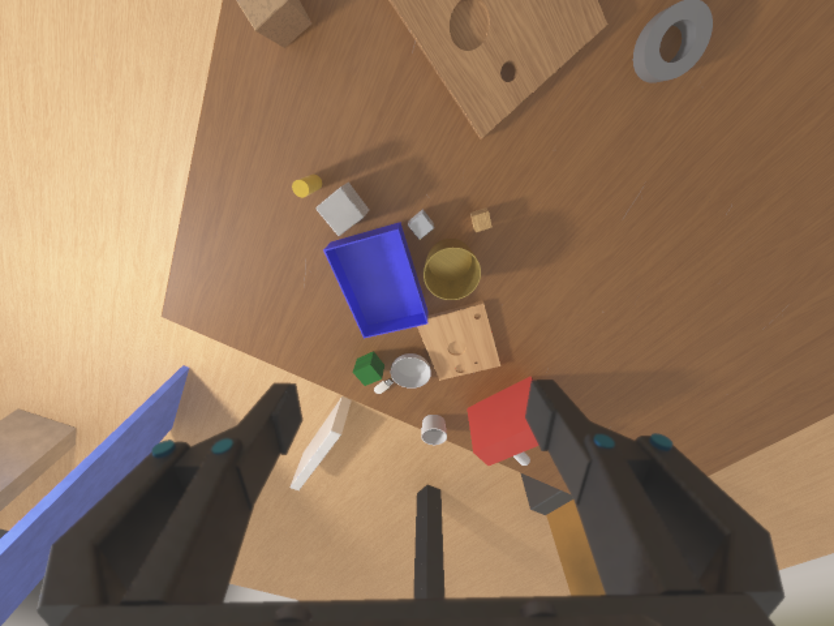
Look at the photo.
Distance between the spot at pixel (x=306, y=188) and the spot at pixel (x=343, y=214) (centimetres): 5
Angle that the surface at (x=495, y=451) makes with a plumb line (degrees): 89
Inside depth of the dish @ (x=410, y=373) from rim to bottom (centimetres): 2
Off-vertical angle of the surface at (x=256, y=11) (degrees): 90
